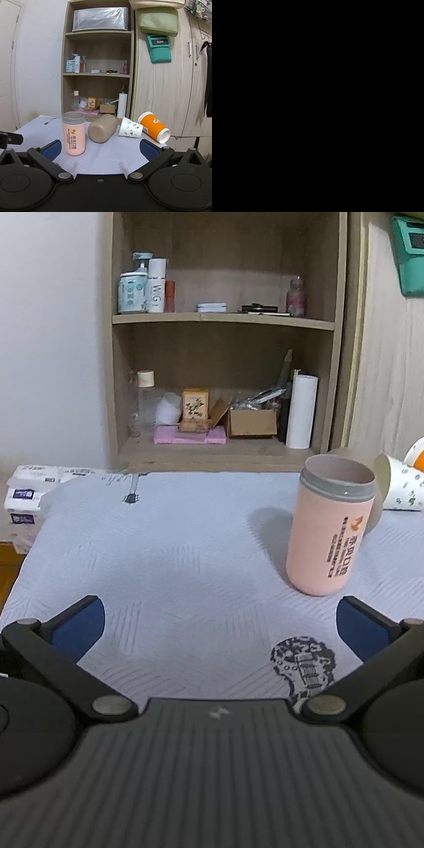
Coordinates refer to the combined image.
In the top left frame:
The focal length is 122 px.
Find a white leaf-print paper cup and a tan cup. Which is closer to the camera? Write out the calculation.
White leaf-print paper cup: pixel (130, 129), depth ≈ 42.0 cm
Tan cup: pixel (102, 130), depth ≈ 36.8 cm
Depths: 36.8 < 42.0
Answer: tan cup
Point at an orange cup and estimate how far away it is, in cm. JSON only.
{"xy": [154, 129], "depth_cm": 41.3}
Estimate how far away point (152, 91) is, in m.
0.670
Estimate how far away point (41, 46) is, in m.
1.064
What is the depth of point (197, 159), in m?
0.062
